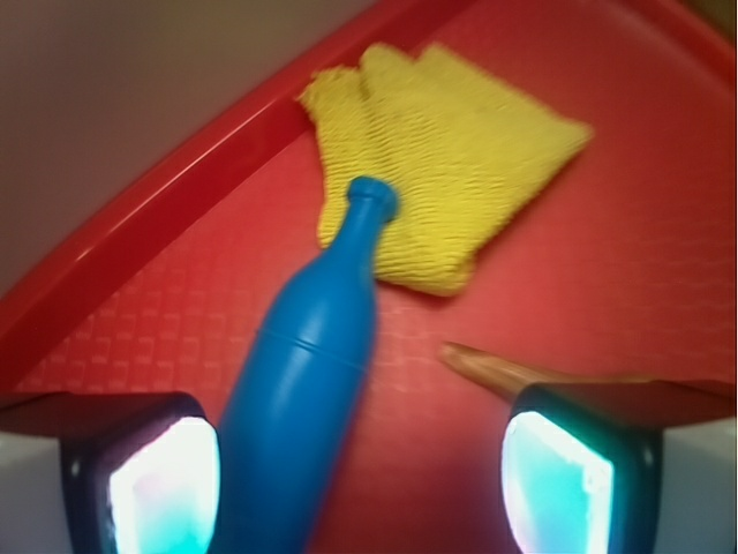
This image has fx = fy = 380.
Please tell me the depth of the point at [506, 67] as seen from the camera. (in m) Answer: roughly 0.181 metres
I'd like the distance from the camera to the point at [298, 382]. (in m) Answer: roughly 0.116 metres
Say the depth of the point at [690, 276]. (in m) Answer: roughly 0.145 metres
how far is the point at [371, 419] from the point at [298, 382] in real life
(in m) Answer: roughly 0.037 metres
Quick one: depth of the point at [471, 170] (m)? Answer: roughly 0.145 metres
